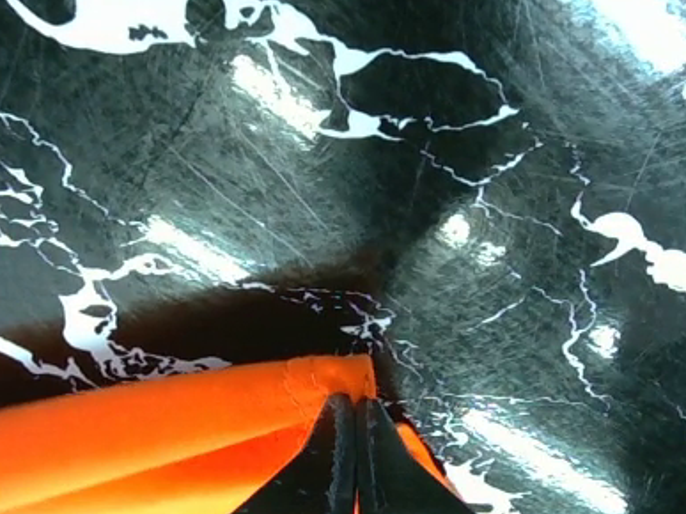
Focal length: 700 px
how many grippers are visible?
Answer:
just one
Find the distance between the surface at (647, 342) and the camera. Give it in mm.
Answer:
155 mm
Depth of the spot @ (57, 456) from the viewer? Give it in mm.
Answer:
166 mm
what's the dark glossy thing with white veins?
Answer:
It's a scratched, marble-patterned surface, like a tabletop or counter.
Does the surface at (660, 4) appear closer to the camera than the surface at (403, 268) in this picture? Reply YES or NO.
Answer:
YES
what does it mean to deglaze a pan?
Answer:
adding liquid to loosen the browned bits
Please determine how far apart the surface at (403, 268) and the spot @ (57, 456) are. Give it in mm.
Answer:
96 mm
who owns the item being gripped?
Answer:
can't tell from a photo
